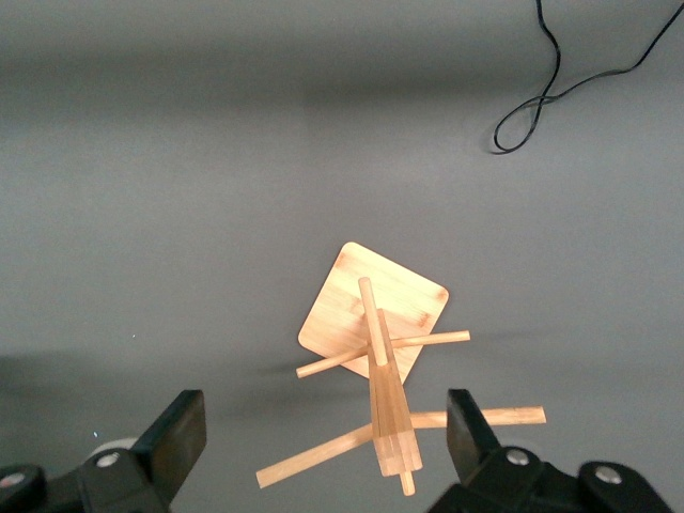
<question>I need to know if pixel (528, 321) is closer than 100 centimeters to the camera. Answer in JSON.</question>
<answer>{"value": true}</answer>
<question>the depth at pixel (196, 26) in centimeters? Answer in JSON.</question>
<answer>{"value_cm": 55.9}</answer>
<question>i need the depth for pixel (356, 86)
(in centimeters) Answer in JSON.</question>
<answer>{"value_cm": 56.2}</answer>
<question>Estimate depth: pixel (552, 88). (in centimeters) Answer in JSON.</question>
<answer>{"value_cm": 55.7}</answer>
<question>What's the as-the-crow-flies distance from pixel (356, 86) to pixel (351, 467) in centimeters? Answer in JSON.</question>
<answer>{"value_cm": 54.2}</answer>
